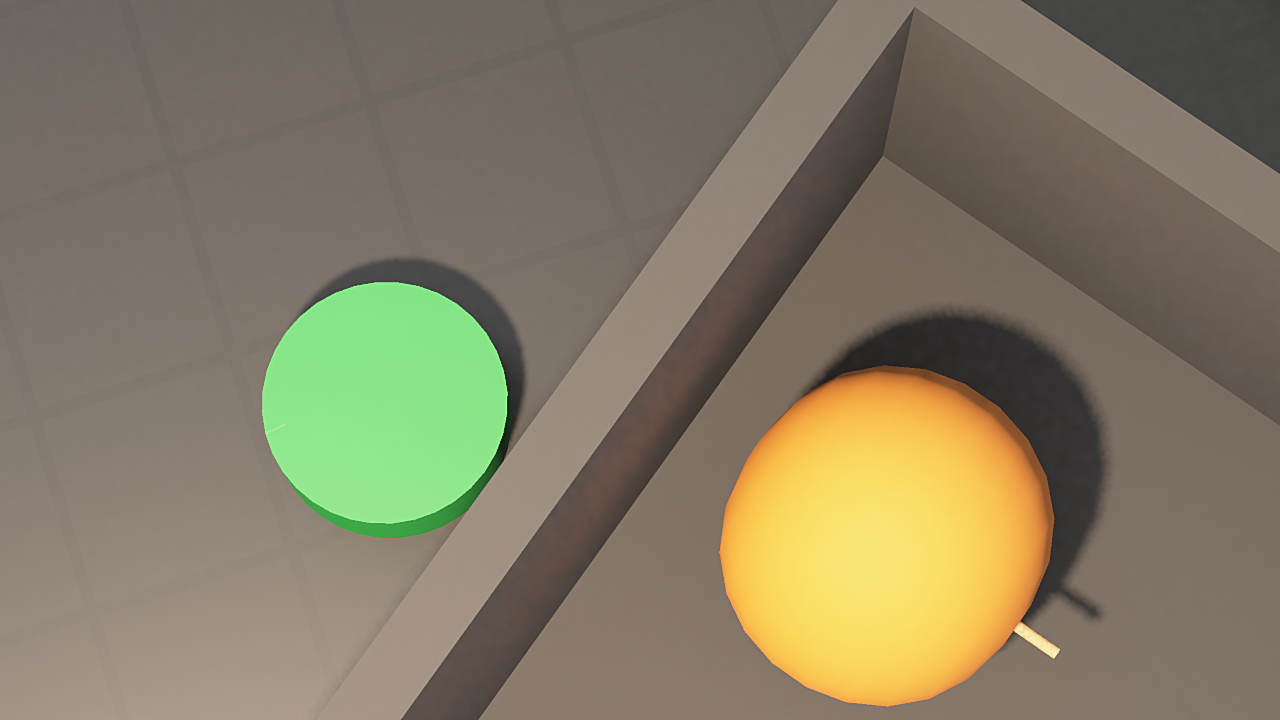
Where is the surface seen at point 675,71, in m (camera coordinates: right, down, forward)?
(0.008, -0.065, 0.861)

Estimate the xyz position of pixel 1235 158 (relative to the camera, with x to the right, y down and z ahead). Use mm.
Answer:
(114, -39, 732)

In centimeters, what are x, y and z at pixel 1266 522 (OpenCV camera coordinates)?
(13.8, 3.6, 83.6)

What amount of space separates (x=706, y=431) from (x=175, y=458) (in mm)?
118

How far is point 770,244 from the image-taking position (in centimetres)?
76.8

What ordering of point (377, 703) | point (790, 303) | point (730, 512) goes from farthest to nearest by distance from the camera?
point (790, 303)
point (730, 512)
point (377, 703)

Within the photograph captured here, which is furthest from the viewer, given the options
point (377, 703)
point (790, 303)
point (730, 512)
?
point (790, 303)

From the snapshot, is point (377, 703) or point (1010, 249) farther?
point (1010, 249)

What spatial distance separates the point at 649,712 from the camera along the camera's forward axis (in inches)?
32.66

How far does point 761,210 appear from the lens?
731 mm

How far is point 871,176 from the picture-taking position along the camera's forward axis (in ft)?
2.80

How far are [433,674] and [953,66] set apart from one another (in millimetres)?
161

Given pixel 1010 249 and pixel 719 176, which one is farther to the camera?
pixel 1010 249

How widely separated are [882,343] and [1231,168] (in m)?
0.13

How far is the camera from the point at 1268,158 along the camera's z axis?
856 mm

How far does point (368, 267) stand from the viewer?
85.3cm

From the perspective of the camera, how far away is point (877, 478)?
0.77m

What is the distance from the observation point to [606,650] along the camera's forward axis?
0.83 m

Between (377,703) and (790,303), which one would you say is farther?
(790,303)

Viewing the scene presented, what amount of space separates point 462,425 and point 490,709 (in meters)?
0.06

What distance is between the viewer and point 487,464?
0.82 metres

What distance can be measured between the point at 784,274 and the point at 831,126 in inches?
3.56

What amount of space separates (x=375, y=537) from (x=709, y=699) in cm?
8.2
